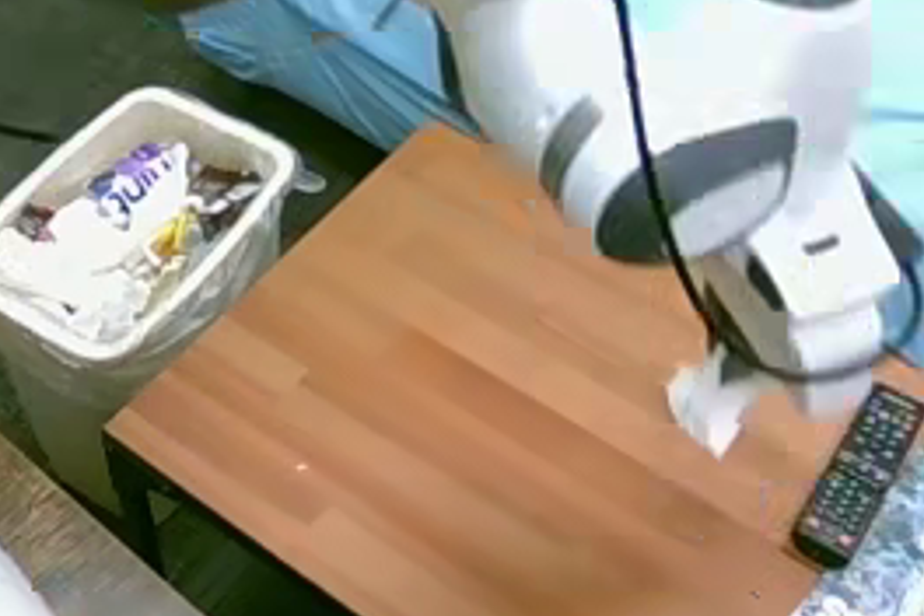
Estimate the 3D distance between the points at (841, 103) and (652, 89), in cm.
10.8
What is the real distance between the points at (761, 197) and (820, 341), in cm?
11.2
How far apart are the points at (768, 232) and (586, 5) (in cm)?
15.5
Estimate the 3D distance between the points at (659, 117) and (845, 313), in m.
0.18
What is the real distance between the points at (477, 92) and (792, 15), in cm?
15.6
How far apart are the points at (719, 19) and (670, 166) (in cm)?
7.4
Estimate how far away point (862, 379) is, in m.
0.75
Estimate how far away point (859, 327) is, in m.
0.73
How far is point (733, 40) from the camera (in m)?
0.63
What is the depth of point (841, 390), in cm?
75.3
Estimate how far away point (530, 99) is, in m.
0.68
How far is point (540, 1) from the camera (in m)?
0.69
